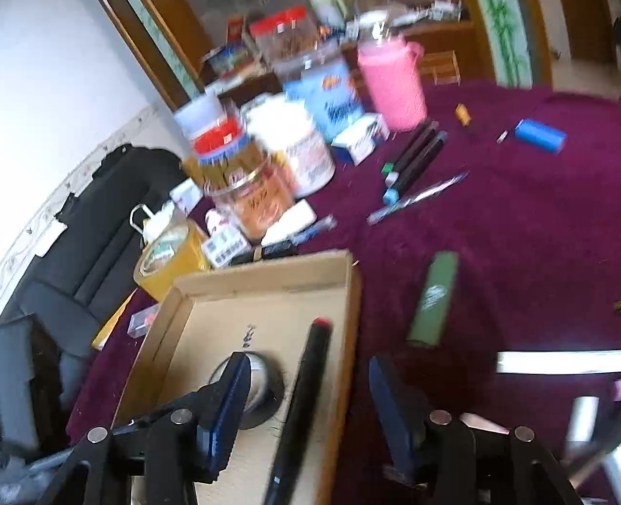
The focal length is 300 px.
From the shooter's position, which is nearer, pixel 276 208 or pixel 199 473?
pixel 199 473

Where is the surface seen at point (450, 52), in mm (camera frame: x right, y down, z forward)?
(497, -735, 800)

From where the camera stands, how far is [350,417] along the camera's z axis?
0.564 feet

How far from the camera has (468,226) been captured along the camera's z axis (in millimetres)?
244

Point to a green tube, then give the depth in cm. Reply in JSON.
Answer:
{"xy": [434, 306], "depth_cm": 19.5}

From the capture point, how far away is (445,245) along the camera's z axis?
240 millimetres

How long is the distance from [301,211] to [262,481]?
10.14 inches

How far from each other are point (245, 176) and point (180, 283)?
5.24 inches

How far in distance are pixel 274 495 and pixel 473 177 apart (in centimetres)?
34.4

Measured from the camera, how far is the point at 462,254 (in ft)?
0.743

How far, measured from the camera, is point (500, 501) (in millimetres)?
43

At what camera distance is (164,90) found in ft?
4.194

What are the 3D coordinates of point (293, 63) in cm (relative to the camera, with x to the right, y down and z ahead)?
(-2.2, -25.7, 34.3)

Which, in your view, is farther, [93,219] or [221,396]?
[93,219]

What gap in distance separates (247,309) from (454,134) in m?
0.353

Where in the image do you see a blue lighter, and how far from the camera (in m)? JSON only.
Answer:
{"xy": [540, 135], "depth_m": 0.274}

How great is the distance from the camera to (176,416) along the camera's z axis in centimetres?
7.1

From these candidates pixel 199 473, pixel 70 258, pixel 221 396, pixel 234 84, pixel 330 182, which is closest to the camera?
pixel 199 473

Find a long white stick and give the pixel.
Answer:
[569,362]

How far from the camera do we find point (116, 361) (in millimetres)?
313
